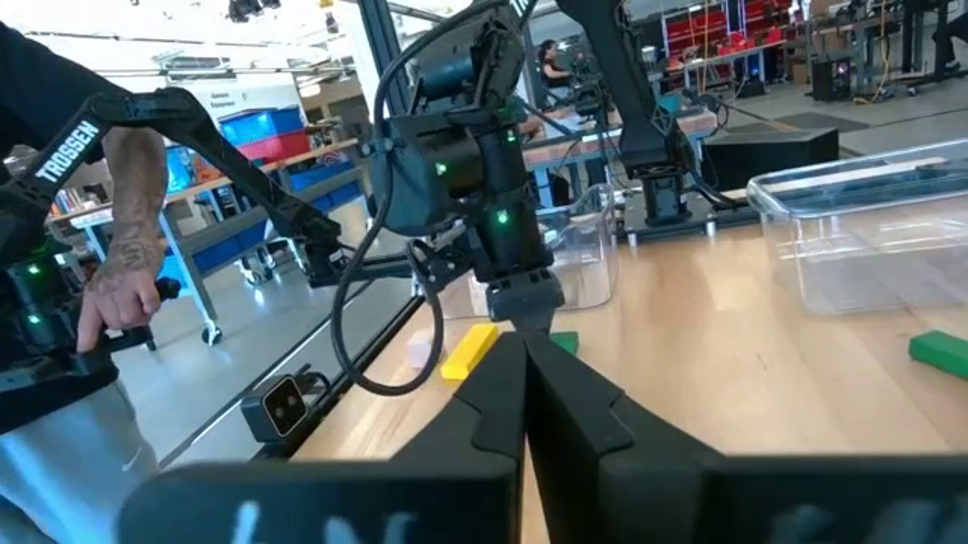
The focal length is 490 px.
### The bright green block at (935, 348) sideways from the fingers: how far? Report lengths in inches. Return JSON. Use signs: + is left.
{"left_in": -11.8}

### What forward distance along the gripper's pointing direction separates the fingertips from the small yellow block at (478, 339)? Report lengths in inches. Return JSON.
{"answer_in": 14.0}

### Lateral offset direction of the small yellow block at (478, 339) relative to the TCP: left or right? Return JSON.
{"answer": "left"}

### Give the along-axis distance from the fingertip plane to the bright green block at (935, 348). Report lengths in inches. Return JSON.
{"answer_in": 7.6}

